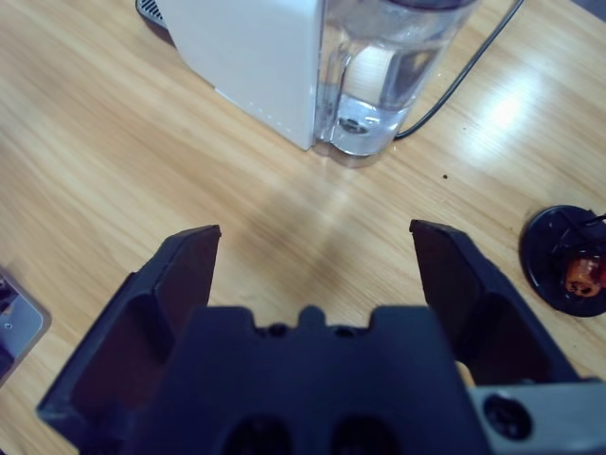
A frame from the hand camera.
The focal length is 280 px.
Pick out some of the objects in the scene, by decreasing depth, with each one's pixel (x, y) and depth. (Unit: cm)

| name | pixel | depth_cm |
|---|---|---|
| black round base | [552, 239] | 27.1 |
| silver metal device | [23, 321] | 23.7 |
| small brown figurine | [583, 279] | 23.5 |
| white coffee machine | [346, 75] | 19.1 |

